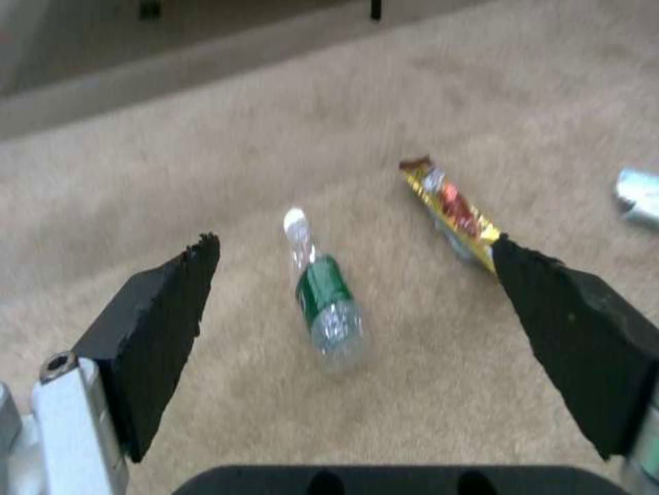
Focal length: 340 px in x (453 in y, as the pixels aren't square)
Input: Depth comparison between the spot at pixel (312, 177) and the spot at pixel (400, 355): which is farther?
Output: The spot at pixel (312, 177)
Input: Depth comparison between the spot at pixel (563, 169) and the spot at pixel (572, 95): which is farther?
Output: The spot at pixel (572, 95)
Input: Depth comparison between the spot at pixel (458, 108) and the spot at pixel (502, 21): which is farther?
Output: The spot at pixel (502, 21)
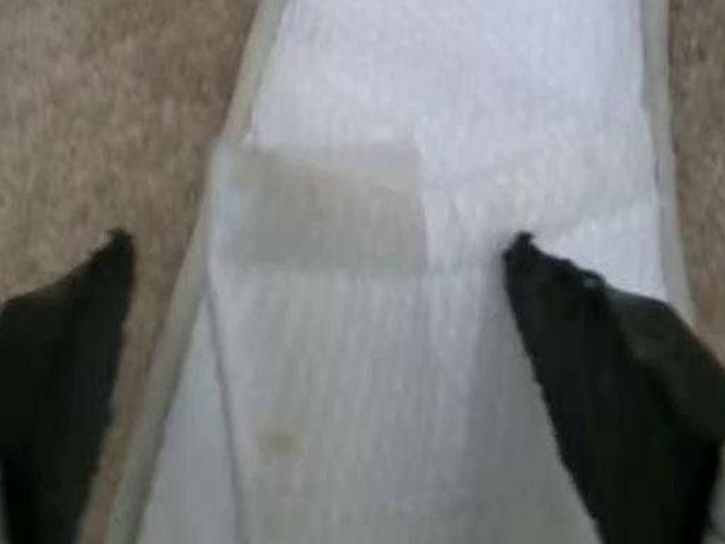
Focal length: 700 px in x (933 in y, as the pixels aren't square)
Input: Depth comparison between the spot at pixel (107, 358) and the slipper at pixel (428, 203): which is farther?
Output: The slipper at pixel (428, 203)
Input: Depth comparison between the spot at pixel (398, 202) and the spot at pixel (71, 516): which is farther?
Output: The spot at pixel (398, 202)
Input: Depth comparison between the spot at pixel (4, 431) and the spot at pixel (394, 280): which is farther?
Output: The spot at pixel (394, 280)
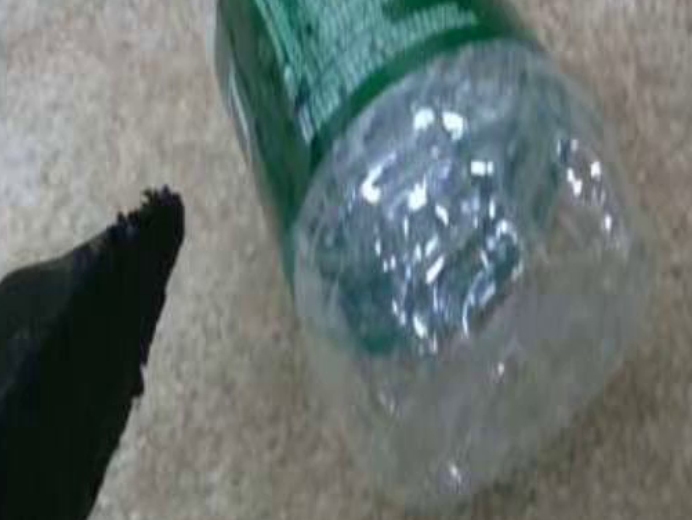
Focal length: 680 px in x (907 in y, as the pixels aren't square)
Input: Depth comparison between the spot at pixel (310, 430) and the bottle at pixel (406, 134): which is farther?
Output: The spot at pixel (310, 430)
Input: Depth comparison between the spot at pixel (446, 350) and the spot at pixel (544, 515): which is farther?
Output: The spot at pixel (544, 515)
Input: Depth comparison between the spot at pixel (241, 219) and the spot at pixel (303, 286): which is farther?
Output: The spot at pixel (241, 219)
